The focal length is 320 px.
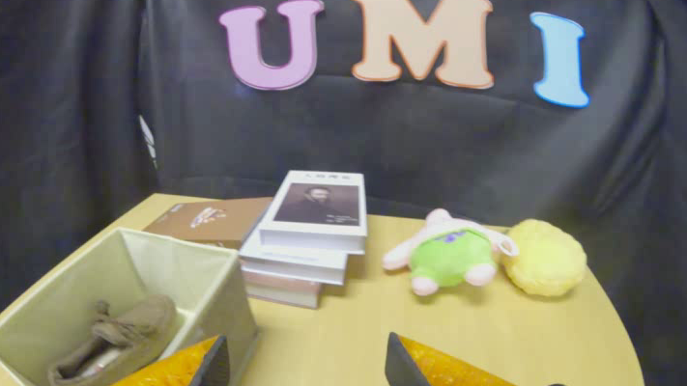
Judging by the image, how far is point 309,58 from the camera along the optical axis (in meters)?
0.816

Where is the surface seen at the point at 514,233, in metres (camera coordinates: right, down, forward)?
(0.345, 0.083, 0.567)

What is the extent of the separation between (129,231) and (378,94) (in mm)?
714

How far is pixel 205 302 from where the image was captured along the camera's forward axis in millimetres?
247

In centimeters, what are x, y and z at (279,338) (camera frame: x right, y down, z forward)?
(-8.7, 23.6, 39.9)

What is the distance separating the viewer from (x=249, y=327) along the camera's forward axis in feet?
1.181

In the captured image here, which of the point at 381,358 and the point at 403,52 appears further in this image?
the point at 403,52

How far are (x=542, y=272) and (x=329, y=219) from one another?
15.64 inches

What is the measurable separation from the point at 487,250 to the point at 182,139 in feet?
3.244

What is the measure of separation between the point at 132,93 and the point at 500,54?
107.3cm

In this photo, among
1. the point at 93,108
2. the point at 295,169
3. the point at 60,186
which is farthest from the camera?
the point at 295,169

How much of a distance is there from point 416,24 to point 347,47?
0.672 feet

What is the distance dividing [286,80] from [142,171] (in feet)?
1.891

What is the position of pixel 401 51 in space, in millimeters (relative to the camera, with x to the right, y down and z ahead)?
(161, -434, 760)

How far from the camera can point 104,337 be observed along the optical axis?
0.258 metres

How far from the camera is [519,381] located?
0.313 meters

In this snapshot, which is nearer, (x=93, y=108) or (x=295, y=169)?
(x=93, y=108)

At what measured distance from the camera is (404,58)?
30.22 inches

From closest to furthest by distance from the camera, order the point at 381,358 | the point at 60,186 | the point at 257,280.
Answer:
the point at 381,358, the point at 257,280, the point at 60,186

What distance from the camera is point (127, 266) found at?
35.4 centimetres

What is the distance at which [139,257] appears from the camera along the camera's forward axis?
35.3cm

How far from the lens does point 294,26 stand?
0.777m

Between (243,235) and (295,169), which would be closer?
(243,235)
